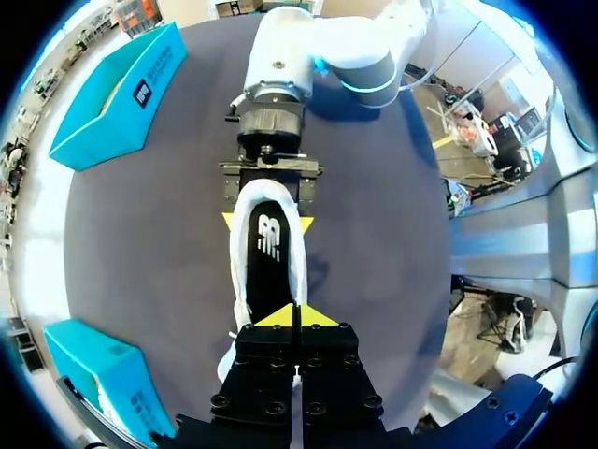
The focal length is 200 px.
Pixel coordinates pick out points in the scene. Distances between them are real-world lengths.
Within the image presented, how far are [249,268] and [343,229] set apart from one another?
0.157m

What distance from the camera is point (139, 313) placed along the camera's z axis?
0.835ft

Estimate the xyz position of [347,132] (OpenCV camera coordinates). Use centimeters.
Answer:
(9.3, -18.3, 33.5)

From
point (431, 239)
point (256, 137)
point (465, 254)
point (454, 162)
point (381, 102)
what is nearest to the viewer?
point (256, 137)

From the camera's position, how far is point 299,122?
0.176m

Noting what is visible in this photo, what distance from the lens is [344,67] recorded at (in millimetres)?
193

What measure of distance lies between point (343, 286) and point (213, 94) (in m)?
0.455

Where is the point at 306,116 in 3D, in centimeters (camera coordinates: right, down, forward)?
(1.6, -21.3, 33.2)

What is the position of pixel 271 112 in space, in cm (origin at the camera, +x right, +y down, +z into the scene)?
(-2.5, -11.0, 16.4)

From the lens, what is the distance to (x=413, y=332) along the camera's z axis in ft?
0.975

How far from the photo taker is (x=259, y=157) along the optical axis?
23.3 cm

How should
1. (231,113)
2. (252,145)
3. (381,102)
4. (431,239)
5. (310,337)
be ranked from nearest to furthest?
1. (310,337)
2. (252,145)
3. (231,113)
4. (381,102)
5. (431,239)

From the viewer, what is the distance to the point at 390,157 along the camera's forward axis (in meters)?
0.337

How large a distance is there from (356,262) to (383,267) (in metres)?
0.052

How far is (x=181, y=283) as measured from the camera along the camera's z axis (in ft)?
0.898

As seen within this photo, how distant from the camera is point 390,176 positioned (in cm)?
33.1

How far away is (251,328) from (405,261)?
12.31 inches

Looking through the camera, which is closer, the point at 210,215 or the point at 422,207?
the point at 210,215

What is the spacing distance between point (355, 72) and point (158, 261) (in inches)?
16.52

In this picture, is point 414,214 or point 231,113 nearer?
point 231,113

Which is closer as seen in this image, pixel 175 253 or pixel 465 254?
pixel 175 253

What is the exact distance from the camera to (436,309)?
0.307m

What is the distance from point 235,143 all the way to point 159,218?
189 millimetres
